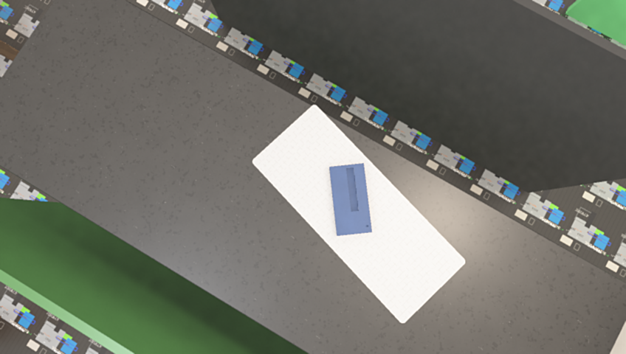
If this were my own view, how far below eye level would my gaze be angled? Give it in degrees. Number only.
84
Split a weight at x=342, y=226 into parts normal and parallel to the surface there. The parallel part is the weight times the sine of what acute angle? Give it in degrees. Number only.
0
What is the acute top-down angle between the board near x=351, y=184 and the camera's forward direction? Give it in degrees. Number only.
2
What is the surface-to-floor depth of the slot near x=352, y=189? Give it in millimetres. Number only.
8
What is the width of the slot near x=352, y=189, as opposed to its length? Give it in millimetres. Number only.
18
